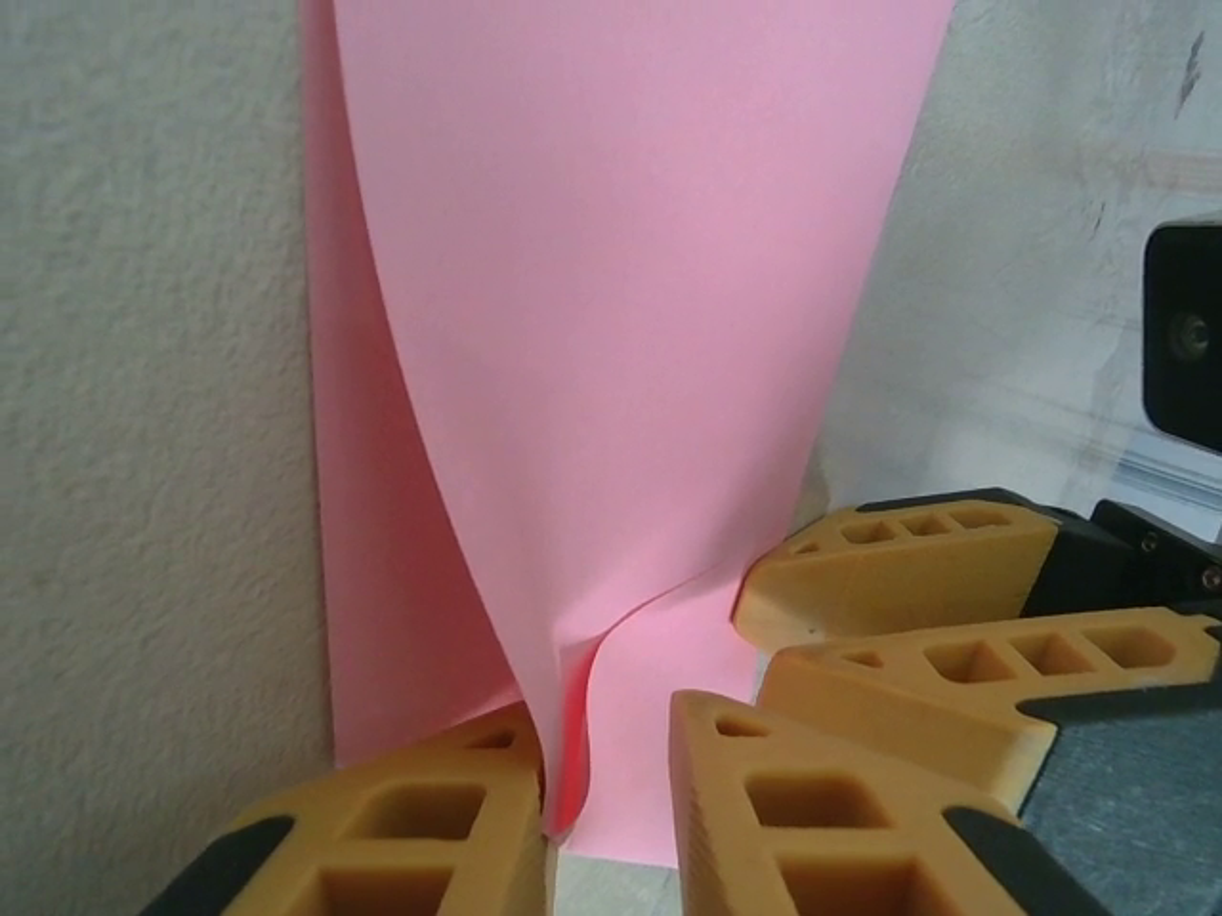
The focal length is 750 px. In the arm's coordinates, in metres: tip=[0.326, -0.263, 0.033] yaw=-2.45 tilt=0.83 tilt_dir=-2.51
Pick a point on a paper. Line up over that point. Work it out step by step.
Paper: at (631, 287)
Spot straight below the gripper: (531, 667)
Error right in the image ≈ 0.020 m
Error up in the image ≈ 0.049 m
Image right, in the arm's axes = (cos(yaw), sin(yaw)) = (cos(-2.45), sin(-2.45)) = (-0.770, -0.638)
Image up, in the arm's axes = (-sin(yaw), cos(yaw)) = (0.638, -0.770)
Move = error right × image right + error up × image up = 0.020 × (-0.770, -0.638) + 0.049 × (0.638, -0.770) = (0.016, -0.050) m
Goal = tip + move = (0.326, -0.263) + (0.016, -0.050) = (0.342, -0.313) m
Distance to move = √(0.016² + (-0.050)²) = 0.052 m
Lined up already (within 0.02 m)? 0.052 ≥ 0.02, so no
